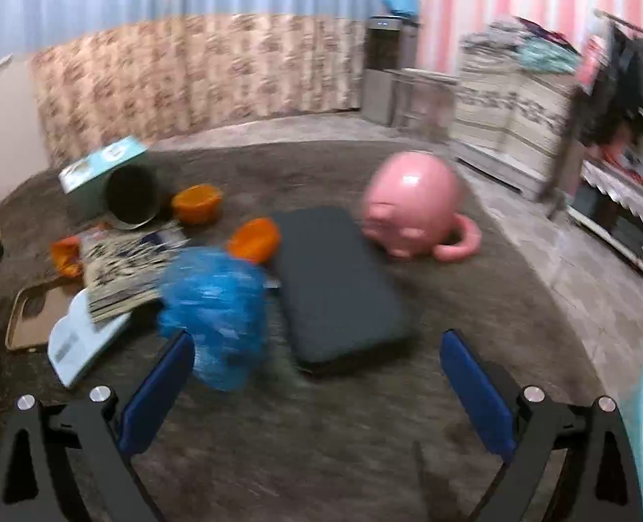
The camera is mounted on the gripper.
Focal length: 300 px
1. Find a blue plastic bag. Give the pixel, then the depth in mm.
(215, 307), 140 mm
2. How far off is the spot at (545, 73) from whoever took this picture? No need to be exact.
1084 mm.
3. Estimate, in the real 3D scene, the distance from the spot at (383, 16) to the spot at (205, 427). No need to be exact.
2962 mm.
